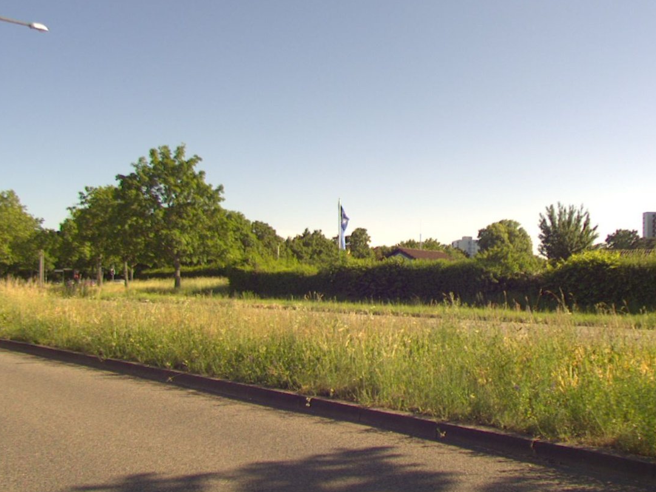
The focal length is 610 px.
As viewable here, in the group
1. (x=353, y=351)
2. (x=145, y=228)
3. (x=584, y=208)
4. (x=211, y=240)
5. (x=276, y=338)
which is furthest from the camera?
(x=211, y=240)

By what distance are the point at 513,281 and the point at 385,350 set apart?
24.0 m

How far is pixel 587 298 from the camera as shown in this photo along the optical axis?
2703 cm

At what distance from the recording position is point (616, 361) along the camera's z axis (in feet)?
21.6

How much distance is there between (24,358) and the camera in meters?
12.4

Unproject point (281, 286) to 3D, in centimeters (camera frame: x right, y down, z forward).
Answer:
(-315, 279, 4276)

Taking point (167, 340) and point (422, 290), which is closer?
point (167, 340)

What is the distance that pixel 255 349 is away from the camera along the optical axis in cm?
873

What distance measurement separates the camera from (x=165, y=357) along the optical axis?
9920 millimetres

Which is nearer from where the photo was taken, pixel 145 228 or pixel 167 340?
pixel 167 340

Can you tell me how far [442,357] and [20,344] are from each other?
391 inches

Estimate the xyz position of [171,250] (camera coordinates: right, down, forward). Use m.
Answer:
(-13.60, 0.38, 54.31)

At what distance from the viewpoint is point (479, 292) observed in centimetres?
3098

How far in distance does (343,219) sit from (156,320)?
41403mm

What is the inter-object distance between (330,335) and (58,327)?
8.36 m

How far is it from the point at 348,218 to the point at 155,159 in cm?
1734

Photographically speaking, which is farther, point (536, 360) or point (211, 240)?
point (211, 240)

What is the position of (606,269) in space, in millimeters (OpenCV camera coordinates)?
(12558, 1008, 26374)

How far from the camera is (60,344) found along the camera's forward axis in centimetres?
1245

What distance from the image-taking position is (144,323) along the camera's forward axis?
11461mm

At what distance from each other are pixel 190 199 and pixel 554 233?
31.2 meters

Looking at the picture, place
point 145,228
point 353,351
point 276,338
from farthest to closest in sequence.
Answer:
point 145,228
point 276,338
point 353,351

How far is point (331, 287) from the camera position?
39.2 m
